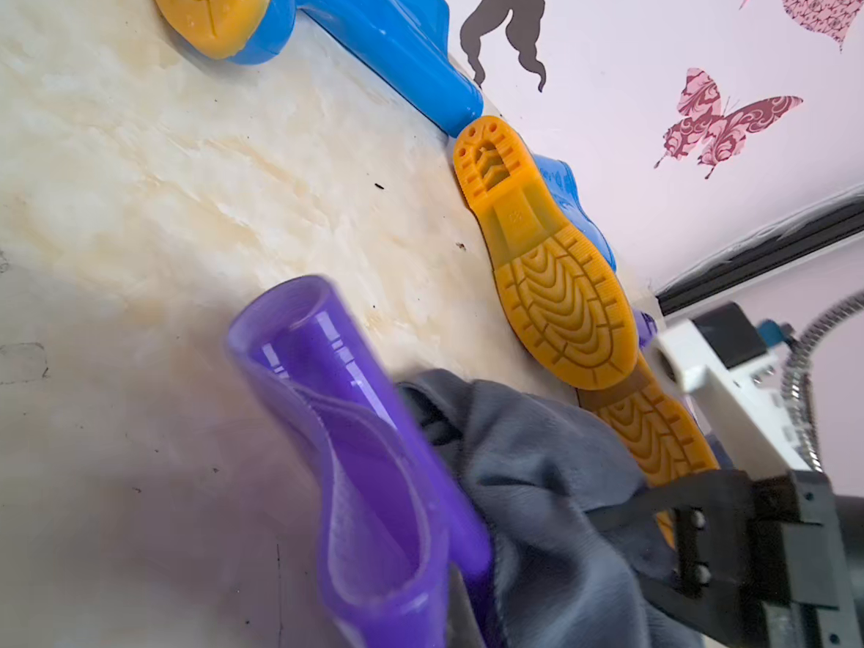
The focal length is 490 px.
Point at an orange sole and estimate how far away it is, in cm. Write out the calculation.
Location: (568, 311)
Endpoints: (455, 145), (619, 382)
Size in pixels = √((619 − 455)² + (382 − 145)²) = 288 px
Real size ≈ 23.4 cm
Distance = focal length × real size ÷ size in pixels = 490 × 23.4 ÷ 288 = 39.8 cm
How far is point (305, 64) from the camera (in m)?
0.34
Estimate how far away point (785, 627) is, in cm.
18.4
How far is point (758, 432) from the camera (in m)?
0.23
